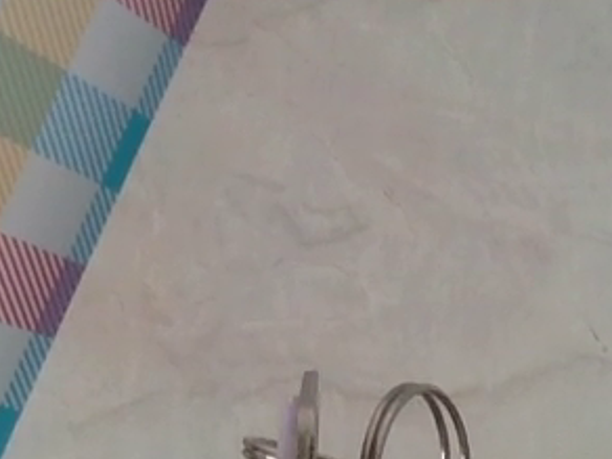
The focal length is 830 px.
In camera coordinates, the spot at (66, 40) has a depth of 82.6 centimeters.
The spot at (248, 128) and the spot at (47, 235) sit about 27.1 centimeters from each other.
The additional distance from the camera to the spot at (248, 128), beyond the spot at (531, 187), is 20.6 centimeters.
